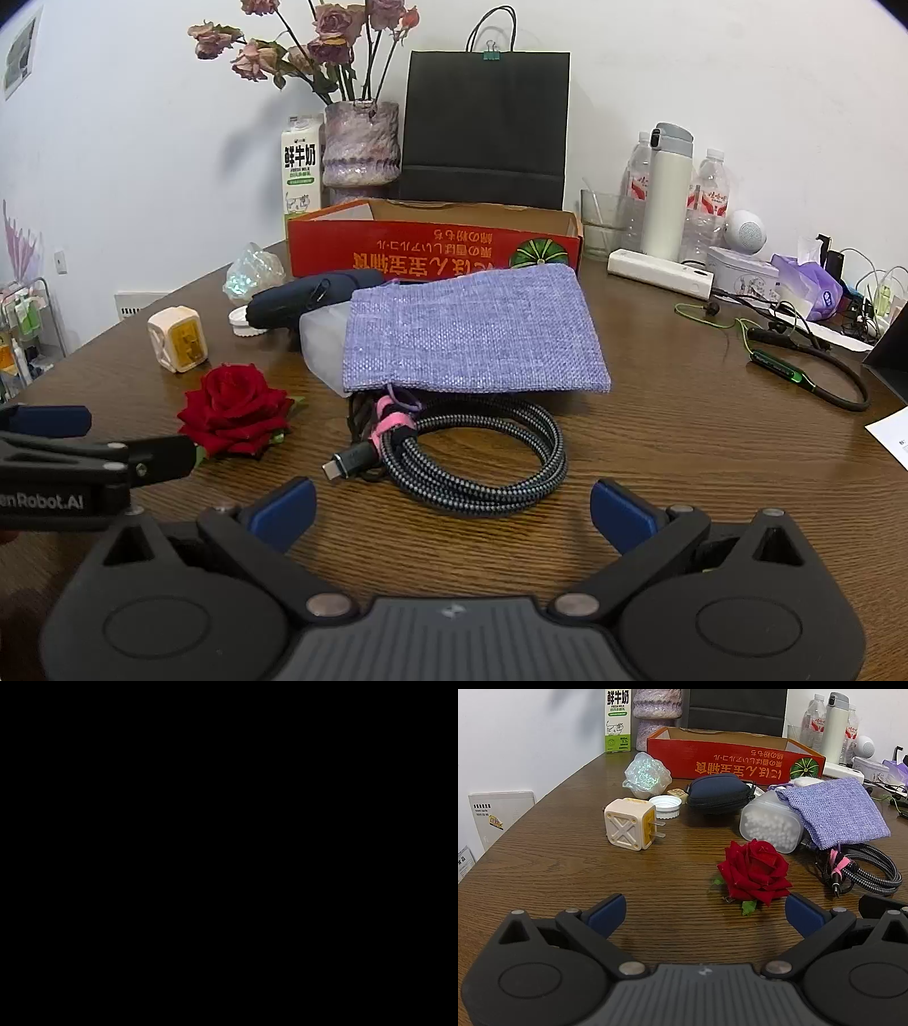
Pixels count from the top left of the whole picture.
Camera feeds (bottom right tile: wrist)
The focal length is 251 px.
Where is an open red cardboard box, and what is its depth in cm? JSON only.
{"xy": [735, 762], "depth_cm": 42.4}
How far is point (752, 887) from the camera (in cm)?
17.9
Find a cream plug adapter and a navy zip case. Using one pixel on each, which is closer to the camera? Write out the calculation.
Cream plug adapter: pixel (629, 826), depth ≈ 22.7 cm
Navy zip case: pixel (718, 792), depth ≈ 26.3 cm
Depths: 22.7 < 26.3
Answer: cream plug adapter
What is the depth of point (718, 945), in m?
0.155
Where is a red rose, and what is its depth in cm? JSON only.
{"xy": [753, 872], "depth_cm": 18.4}
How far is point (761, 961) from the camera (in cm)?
14.5
